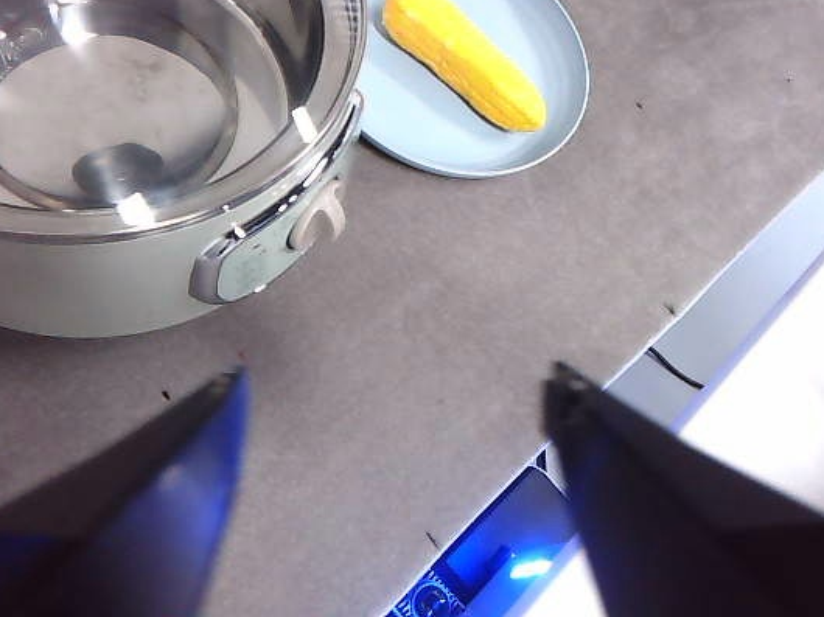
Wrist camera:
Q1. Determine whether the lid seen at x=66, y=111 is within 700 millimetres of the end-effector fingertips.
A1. yes

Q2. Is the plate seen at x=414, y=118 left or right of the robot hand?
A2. right

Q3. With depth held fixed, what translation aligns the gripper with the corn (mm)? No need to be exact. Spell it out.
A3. right: sixteen millimetres, then up: forty-eight millimetres

